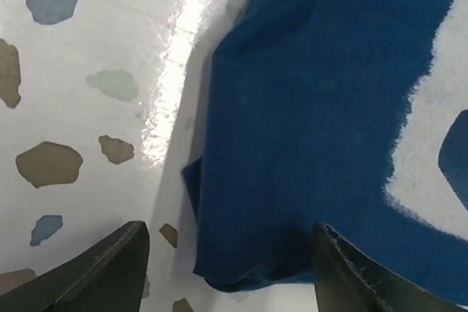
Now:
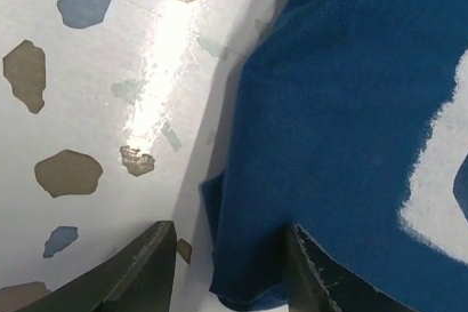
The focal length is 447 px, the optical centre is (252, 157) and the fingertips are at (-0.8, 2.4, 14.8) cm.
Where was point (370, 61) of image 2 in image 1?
[341, 39]
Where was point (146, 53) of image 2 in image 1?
[117, 44]
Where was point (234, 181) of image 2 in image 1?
[211, 165]
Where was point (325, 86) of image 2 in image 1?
[298, 68]
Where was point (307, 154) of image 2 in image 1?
[283, 135]
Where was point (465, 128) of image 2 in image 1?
[445, 101]
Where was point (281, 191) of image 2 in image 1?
[260, 173]
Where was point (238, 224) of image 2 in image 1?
[218, 207]
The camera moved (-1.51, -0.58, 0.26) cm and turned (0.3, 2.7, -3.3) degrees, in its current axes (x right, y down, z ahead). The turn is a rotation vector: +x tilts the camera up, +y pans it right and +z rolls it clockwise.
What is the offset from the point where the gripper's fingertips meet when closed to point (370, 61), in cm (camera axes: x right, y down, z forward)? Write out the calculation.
Match in image 1: (341, 39)
Lens distortion: small
Without the rotation = (341, 39) rotated by (-0.3, -2.7, 3.3) degrees = (326, 47)
Shift in x = 326 - 370 = -44 px
Pixels from centre = 326 - 252 = 74 px
Depth = (focal length * move right - pixels from centre * move ahead) / shift = (447 * (-1.51) - 74 * 0.26) / (-44) = (-674.97 - 19.24) / (-44) = -694.21 / (-44) = 15.8 cm
Right of the camera = (x - centre x) * depth / focal length = (370 - 252) * 15.8 / 447 = 4.2 cm
Down from the camera = (y - centre y) * depth / focal length = (61 - 157) * 15.8 / 447 = -3.4 cm
From the fingertips = (right, down, depth) - fingertips = (4.2, -3.4, 15.8) - (-0.8, 2.4, 14.8) = (5.0, -5.8, 1.0) cm
Is that point where the fingertips would close? no
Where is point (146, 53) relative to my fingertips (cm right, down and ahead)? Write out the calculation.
Match in image 1: (117, 44)
Lens distortion: small
Without the rotation = (117, 44) rotated by (-0.3, -2.7, 3.3) degrees = (101, 36)
Shift in x = 101 - 146 = -45 px
Pixels from centre = 101 - 252 = -151 px
Depth = (focal length * move right - pixels from centre * move ahead) / shift = (447 * (-1.51) - (-151) * 0.26) / (-45) = (-674.97 - (-39.26)) / (-45) = -635.71 / (-45) = 14.1 cm
Right of the camera = (x - centre x) * depth / focal length = (146 - 252) * 14.1 / 447 = -3.3 cm
Down from the camera = (y - centre y) * depth / focal length = (53 - 157) * 14.1 / 447 = -3.3 cm
From the fingertips = (right, down, depth) - fingertips = (-3.3, -3.3, 14.1) - (-0.8, 2.4, 14.8) = (-2.5, -5.7, -0.7) cm
Is that point where the fingertips would close? no
